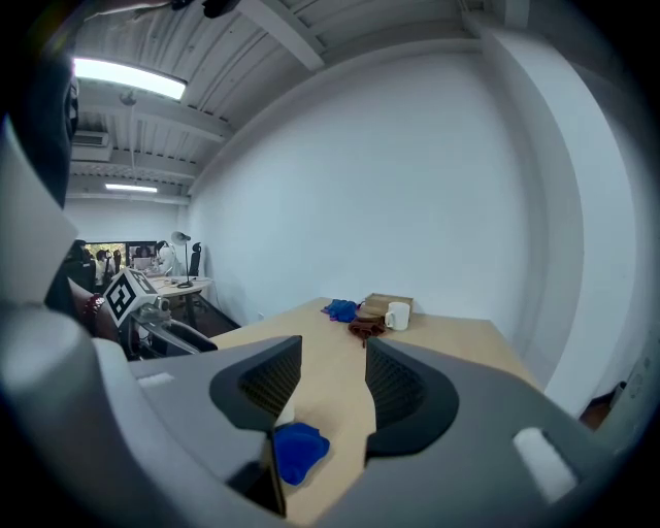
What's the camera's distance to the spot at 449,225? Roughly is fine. roughly 63 centimetres
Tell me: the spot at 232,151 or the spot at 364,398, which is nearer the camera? the spot at 364,398
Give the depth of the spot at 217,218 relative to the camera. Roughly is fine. roughly 204 centimetres
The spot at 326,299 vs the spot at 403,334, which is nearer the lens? the spot at 403,334
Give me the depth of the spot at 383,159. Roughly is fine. roughly 77 centimetres
